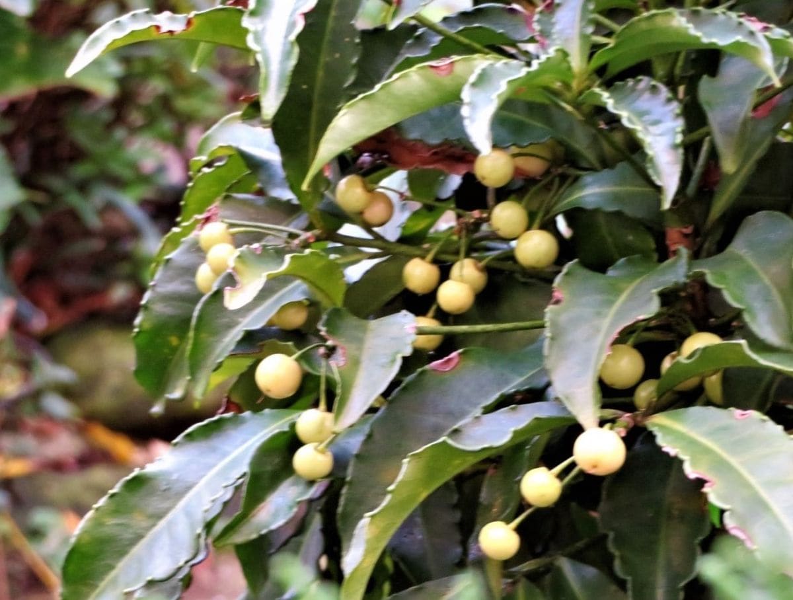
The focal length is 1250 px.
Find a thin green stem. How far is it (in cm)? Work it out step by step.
Location: (479, 328)
Edges: (415, 331), (544, 325)
Size in the image = √((544 − 415)² + (331 − 325)²) = 129 px
Physical size ≈ 2.4 cm
Depth = focal length × physical size / size in the image = 1250 × 2.4 / 129 = 23.3 cm
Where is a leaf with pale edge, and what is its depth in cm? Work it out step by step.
Location: (161, 30)
Edges: (80, 47), (240, 19)
Size in the image = √((240 − 80)² + (47 − 19)²) = 162 px
Physical size ≈ 3.1 cm
Depth = focal length × physical size / size in the image = 1250 × 3.1 / 162 = 23.9 cm
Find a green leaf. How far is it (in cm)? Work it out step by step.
Location: (395, 104)
Edges: (302, 182), (495, 58)
Size in the image = √((495 − 302)² + (182 − 58)²) = 229 px
Physical size ≈ 3.9 cm
Depth = focal length × physical size / size in the image = 1250 × 3.9 / 229 = 21.3 cm
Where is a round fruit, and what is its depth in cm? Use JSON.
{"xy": [599, 451], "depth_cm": 20.1}
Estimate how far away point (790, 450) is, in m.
0.20
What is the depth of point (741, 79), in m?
0.22
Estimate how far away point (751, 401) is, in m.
0.22
